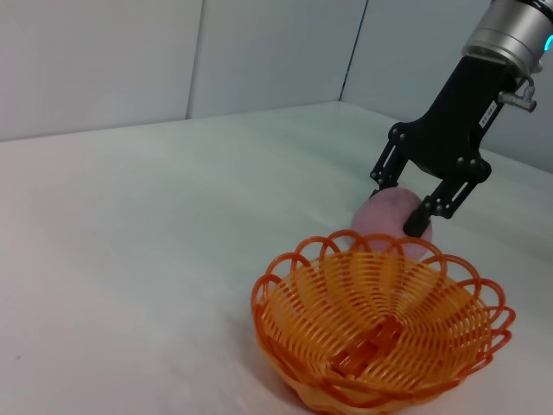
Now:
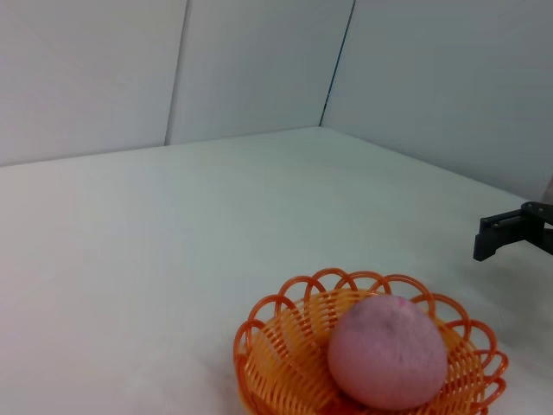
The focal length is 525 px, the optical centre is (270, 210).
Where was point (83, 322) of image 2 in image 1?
[112, 279]
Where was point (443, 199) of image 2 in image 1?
hidden
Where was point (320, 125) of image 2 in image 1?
[340, 100]
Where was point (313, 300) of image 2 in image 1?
[328, 260]
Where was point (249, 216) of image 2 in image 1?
[268, 186]
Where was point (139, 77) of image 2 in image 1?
[161, 51]
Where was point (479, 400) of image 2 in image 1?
[485, 350]
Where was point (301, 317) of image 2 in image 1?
[317, 275]
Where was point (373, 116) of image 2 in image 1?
[393, 90]
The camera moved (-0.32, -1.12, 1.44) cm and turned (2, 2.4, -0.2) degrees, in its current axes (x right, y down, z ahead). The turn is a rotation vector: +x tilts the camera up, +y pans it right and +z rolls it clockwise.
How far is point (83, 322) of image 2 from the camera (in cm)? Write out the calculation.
Match in image 1: (112, 279)
Lens distortion: small
Without the rotation = (112, 279) rotated by (-2, -2.4, 0.2) degrees = (87, 298)
Parallax in y = 298 - 322 = -24 px
Pixels from centre = 298 - 210 = 88 px
Depth = (focal length × move down - pixels from centre × move ahead) / parallax = (525 × (-1.12) - 88 × 1.44) / (-24) = (-588 - 126.72) / (-24) = -714.72 / (-24) = 29.8 cm
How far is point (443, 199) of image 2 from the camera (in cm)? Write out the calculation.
Match in image 1: hidden, so can't triangulate
Depth by eye ≈ 68.2 cm
